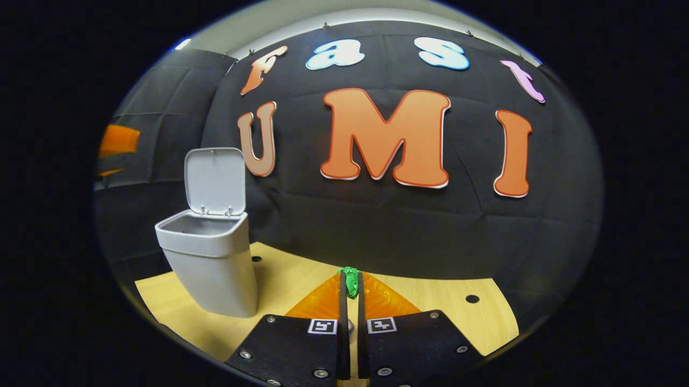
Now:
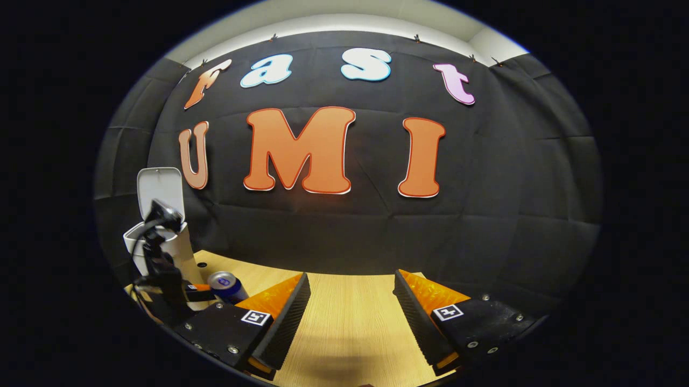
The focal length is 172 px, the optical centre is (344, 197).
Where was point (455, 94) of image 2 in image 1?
[529, 90]
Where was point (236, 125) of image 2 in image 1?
[310, 106]
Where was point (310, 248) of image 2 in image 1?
[390, 248]
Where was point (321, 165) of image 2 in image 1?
[416, 153]
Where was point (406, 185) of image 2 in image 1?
[501, 182]
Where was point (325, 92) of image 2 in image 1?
[410, 76]
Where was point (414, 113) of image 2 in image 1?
[503, 105]
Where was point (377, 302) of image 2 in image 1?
[451, 308]
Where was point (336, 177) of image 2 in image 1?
[433, 167]
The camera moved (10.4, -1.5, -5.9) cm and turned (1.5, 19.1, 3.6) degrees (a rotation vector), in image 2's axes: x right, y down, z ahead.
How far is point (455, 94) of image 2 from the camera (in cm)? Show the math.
Same point in image 1: (529, 90)
Lens distortion: too large to triangulate
Estimated depth ≈ 46.3 cm
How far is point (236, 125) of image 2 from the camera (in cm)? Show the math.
Same point in image 1: (310, 106)
Lens distortion: too large to triangulate
Estimated depth ≈ 47.7 cm
